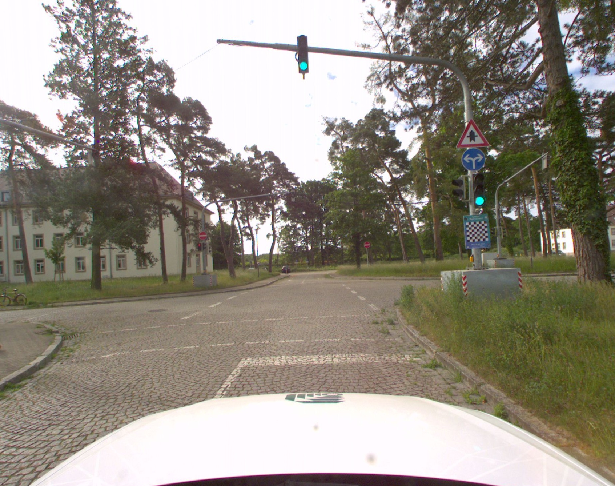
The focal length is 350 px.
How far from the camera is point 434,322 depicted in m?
6.66

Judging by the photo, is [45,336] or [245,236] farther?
[245,236]

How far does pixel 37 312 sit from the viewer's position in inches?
637

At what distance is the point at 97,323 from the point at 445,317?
11.0 metres

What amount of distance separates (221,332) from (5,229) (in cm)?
5858

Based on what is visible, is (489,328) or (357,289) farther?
(357,289)

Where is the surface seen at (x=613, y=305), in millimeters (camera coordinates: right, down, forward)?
(6005, 1214, 6848)

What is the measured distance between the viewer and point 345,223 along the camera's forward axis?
3680cm

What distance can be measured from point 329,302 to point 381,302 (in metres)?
1.93

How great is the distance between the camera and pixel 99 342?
863cm

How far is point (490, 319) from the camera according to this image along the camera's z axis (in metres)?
5.31

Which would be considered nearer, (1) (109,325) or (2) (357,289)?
(1) (109,325)

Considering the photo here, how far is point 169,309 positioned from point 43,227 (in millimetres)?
48672

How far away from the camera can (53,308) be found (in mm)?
17877

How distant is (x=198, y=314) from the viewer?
11.9 meters

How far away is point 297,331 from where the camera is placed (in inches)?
310

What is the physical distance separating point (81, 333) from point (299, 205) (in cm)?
4366

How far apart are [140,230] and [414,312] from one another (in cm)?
1954

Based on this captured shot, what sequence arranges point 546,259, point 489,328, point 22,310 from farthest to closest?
point 546,259 → point 22,310 → point 489,328

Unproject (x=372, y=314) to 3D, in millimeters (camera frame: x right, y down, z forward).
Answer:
(1863, 2030, 9981)

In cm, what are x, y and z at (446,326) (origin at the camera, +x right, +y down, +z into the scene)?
(258, 154, 649)

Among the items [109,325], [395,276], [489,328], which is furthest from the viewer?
[395,276]

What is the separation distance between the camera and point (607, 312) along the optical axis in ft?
19.3
